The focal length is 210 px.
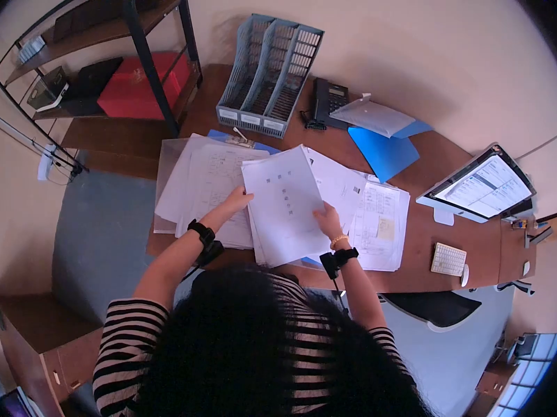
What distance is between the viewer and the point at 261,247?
58.9 cm

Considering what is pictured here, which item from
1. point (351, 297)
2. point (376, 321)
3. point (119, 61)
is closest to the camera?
point (376, 321)

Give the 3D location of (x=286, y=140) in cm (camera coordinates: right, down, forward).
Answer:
(3.0, -22.7, 69.3)

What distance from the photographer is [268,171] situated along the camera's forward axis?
588 millimetres

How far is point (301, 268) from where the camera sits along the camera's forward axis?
646 mm

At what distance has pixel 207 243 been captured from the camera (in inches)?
16.28

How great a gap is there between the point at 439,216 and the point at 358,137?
19.43 inches

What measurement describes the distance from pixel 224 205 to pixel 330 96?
1.926 feet

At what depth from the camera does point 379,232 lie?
26.33 inches

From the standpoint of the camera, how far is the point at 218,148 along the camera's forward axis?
24.87 inches

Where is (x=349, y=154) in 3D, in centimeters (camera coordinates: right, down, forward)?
(25.5, -19.0, 71.8)

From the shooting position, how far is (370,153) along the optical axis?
719 mm

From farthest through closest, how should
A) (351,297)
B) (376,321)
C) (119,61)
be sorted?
1. (119,61)
2. (351,297)
3. (376,321)

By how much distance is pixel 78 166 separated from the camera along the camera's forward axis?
3.484ft

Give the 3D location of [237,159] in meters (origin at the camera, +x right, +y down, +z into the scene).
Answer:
(-0.125, -0.150, 0.637)

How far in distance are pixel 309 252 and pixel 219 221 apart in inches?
11.52

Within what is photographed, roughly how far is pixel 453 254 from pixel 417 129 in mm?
555

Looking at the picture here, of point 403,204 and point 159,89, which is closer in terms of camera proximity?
point 159,89

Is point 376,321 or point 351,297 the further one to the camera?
point 351,297

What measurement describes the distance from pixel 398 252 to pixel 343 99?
23.37 inches

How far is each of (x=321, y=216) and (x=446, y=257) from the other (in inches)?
25.83

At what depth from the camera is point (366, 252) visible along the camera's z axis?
64.6 centimetres

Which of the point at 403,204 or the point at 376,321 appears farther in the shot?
the point at 403,204
